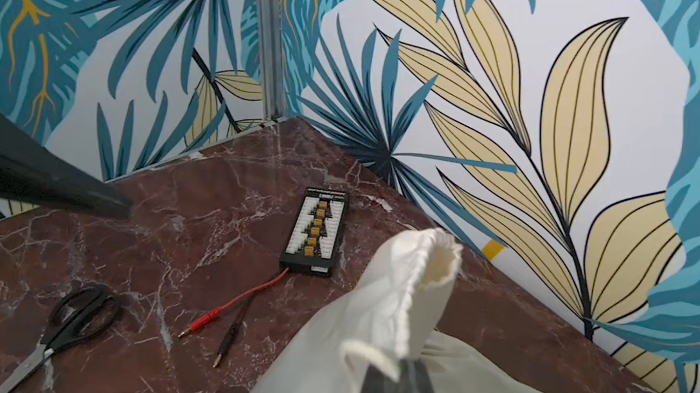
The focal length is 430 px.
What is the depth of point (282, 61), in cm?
83.9
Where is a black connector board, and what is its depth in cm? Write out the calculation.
Position in the image: (319, 232)
Edges: (292, 226), (339, 234)
Size in the image = sqrt((339 - 292)^2 + (234 - 226)^2) = 48 px
Physical size: about 6.6 cm
Distance from the camera = focal length * physical size / size in the image = 430 * 6.6 / 48 = 59.1 cm
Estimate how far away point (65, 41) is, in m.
0.61
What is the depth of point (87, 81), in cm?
64.6
